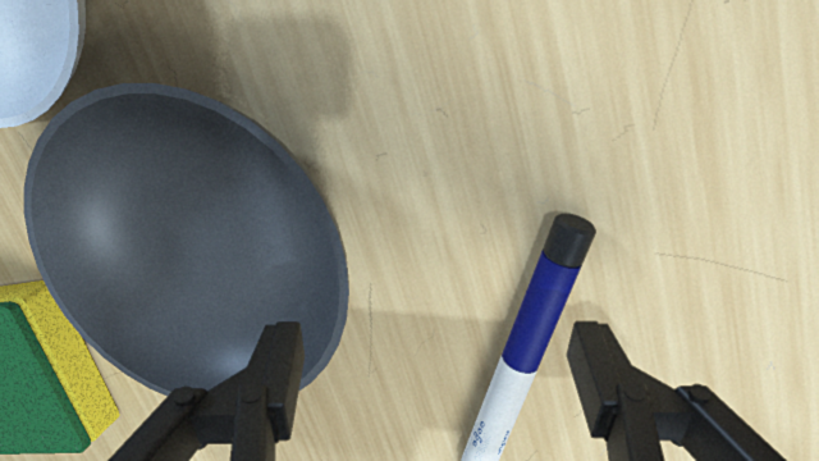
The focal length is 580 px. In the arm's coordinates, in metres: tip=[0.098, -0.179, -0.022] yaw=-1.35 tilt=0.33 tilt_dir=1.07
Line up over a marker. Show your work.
Marker: pixel (530, 334)
Spot straight below the gripper: (462, 264)
Offset right in the picture ≈ 0.024 m
Offset up in the picture ≈ -0.016 m
Picture right, in the arm's axes = (cos(yaw), sin(yaw)) = (cos(-1.35), sin(-1.35)) = (0.219, -0.976)
Picture up, in the arm's axes = (-sin(yaw), cos(yaw)) = (0.976, 0.219)
Move = offset right * picture right + offset up * picture up = 0.024 * (0.219, -0.976) + (-0.016) * (0.976, 0.219) = (-0.010, -0.027) m
Target = tip + move = (0.098, -0.179) + (-0.010, -0.027) = (0.088, -0.206) m
Distance to move = sqrt((-0.010)^2 + (-0.027)^2) = 0.029 m
Lined up already (within 0.02 m)? 0.029 >= 0.02, so no
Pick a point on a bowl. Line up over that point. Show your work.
Bowl: pixel (182, 236)
Spot straight below the gripper: (462, 264)
Offset right in the picture ≈ -0.103 m
Offset up in the picture ≈ 0.001 m
Picture right, in the arm's axes = (cos(yaw), sin(yaw)) = (cos(-1.35), sin(-1.35)) = (0.219, -0.976)
Picture up, in the arm's axes = (-sin(yaw), cos(yaw)) = (0.976, 0.219)
Move = offset right * picture right + offset up * picture up = -0.103 * (0.219, -0.976) + 0.001 * (0.976, 0.219) = (-0.022, 0.101) m
Target = tip + move = (0.098, -0.179) + (-0.022, 0.101) = (0.076, -0.078) m
Distance to move = sqrt((-0.022)^2 + 0.101^2) = 0.103 m
Lined up already (within 0.02 m)? 0.103 >= 0.02, so no
